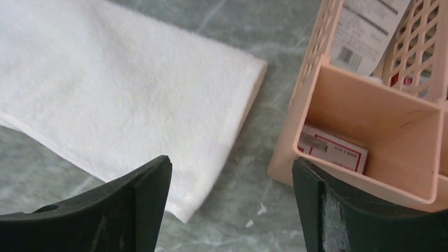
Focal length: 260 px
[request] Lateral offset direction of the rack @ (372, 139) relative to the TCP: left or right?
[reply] Right.
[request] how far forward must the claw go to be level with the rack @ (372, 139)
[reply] About 0.055m.
